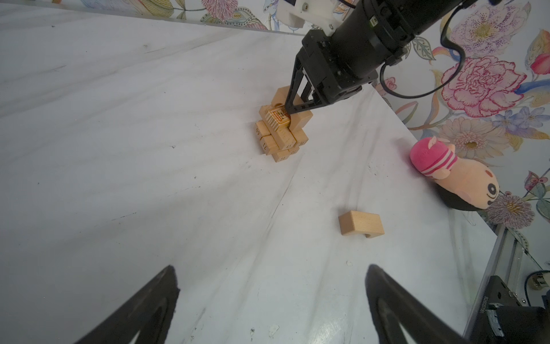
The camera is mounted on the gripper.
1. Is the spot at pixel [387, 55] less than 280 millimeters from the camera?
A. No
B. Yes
B
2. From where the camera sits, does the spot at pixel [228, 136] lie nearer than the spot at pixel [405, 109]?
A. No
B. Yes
B
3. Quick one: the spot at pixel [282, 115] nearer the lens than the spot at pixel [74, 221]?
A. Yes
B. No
B
